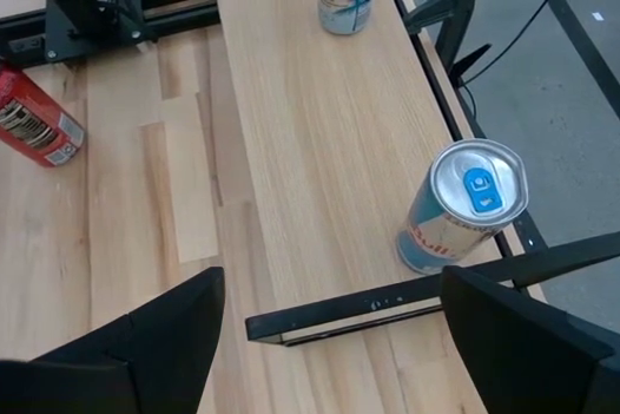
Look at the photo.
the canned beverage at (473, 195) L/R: Right.
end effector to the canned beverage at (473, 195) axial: 9.8 cm.
